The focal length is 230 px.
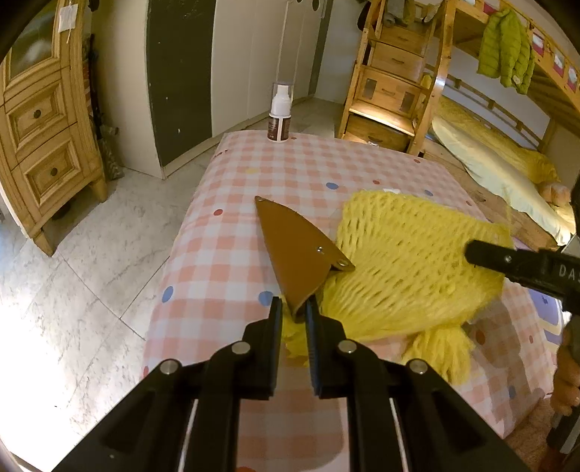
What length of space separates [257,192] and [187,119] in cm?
95.8

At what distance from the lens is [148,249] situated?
0.684 metres

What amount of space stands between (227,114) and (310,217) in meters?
1.246

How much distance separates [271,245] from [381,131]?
143.0cm

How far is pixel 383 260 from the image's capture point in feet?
0.533

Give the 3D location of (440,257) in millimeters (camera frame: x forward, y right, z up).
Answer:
(155, 119, -15)

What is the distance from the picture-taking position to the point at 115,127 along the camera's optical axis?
2.652 ft

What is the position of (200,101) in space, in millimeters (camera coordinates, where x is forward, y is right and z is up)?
(934, -437, 661)

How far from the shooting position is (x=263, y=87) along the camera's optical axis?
4.529 ft

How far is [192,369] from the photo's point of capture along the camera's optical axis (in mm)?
66

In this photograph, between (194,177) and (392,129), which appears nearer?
(194,177)

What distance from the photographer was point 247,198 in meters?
0.233

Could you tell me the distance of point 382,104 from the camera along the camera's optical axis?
1.323 m

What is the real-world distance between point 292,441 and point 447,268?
0.160 meters

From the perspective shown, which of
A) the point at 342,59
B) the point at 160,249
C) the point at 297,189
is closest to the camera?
the point at 297,189

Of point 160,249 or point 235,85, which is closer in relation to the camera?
point 160,249

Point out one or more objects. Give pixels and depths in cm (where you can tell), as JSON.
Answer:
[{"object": "wooden cabinet", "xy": [42, 137]}, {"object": "brown triangular leather sheath", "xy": [295, 248], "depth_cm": 14.7}, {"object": "yellow foam net", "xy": [413, 258]}, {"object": "pink checked tablecloth", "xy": [226, 273], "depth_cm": 16.9}]

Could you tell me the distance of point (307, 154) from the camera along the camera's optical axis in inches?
12.67
